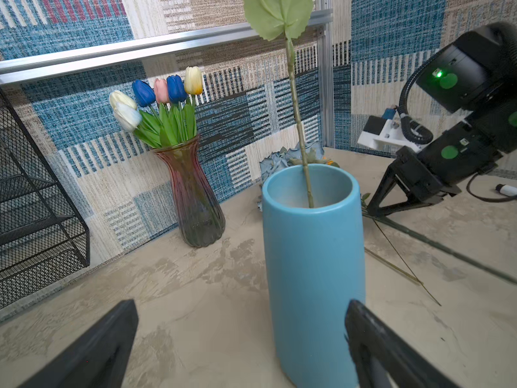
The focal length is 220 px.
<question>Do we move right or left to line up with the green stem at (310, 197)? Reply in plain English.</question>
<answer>Right, no doubt.</answer>
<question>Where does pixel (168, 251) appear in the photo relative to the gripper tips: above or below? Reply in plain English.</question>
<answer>Pixel (168, 251) appears above the gripper tips in the photo.</answer>
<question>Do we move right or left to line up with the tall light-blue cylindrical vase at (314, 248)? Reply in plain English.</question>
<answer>Right, no doubt.</answer>
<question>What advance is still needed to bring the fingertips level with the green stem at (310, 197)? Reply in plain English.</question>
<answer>10.6 centimetres more.</answer>
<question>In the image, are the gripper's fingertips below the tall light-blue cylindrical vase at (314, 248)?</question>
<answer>Yes.</answer>
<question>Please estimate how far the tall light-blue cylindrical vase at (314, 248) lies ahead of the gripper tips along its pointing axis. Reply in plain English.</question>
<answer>It's 5.1 centimetres.</answer>
